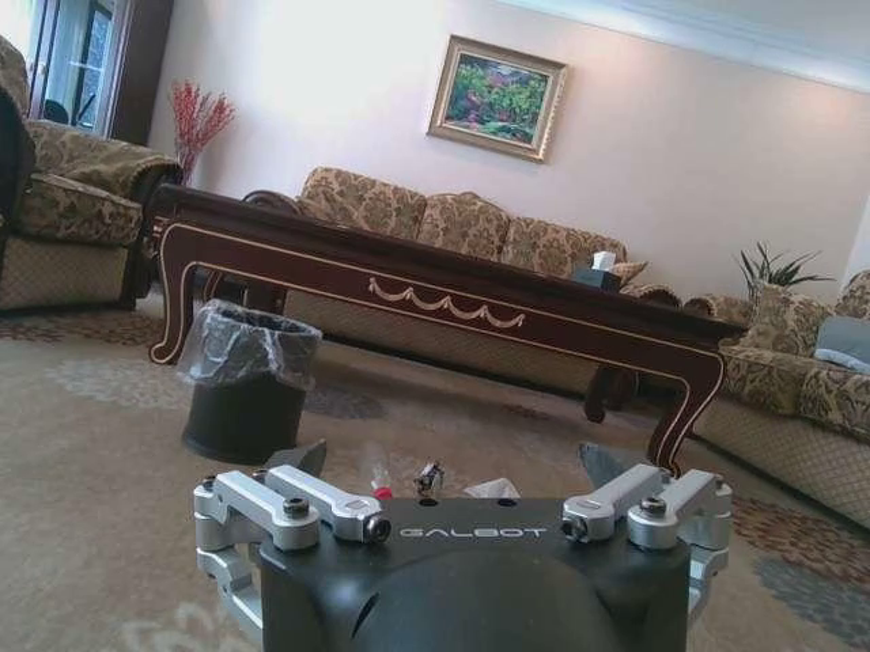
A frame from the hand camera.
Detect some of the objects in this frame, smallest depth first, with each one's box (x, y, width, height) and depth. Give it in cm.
1. black trash can: [178, 300, 144, 165], 96.0 cm
2. small metallic object: [415, 460, 30, 39], 101.8 cm
3. clear plastic bottle: [360, 440, 33, 60], 103.0 cm
4. floral cushion: [799, 364, 71, 79], 153.8 cm
5. floral cushion: [14, 174, 129, 72], 155.4 cm
6. brown floral armchair: [0, 37, 181, 274], 162.5 cm
7. brown floral sofa: [686, 270, 184, 257], 170.9 cm
8. tissue box: [571, 266, 50, 26], 181.0 cm
9. floral cushion: [720, 345, 109, 71], 182.3 cm
10. floral cushion: [27, 121, 152, 79], 198.4 cm
11. floral cushion: [740, 284, 93, 73], 219.4 cm
12. floral cushion: [835, 270, 35, 49], 233.4 cm
13. floral cushion: [300, 167, 127, 72], 319.1 cm
14. floral cushion: [500, 217, 127, 61], 320.1 cm
15. floral cushion: [417, 193, 94, 68], 322.5 cm
16. brown floral sofa: [280, 167, 400, 227], 322.5 cm
17. red decorative branch: [170, 80, 65, 105], 334.5 cm
18. framed painting: [428, 35, 139, 128], 343.4 cm

